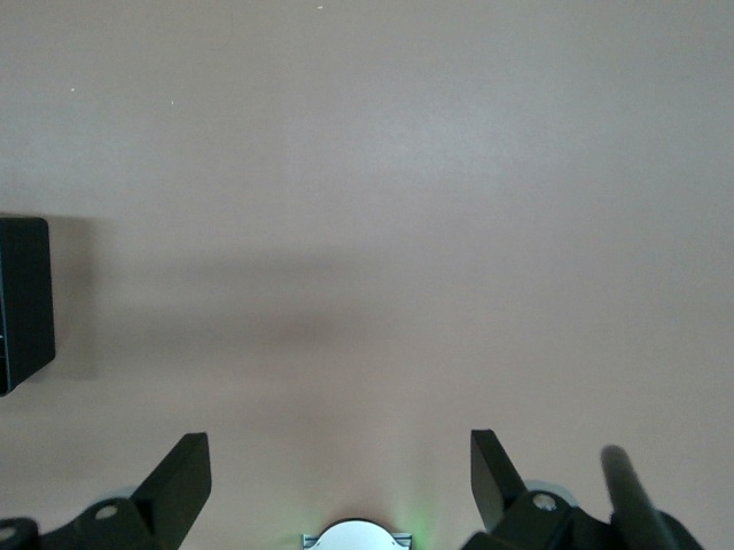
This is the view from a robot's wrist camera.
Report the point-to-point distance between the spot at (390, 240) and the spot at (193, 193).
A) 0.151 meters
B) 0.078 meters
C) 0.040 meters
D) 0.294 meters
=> D
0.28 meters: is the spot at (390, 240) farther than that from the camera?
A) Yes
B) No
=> A
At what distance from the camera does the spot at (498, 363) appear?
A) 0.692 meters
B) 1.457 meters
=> A
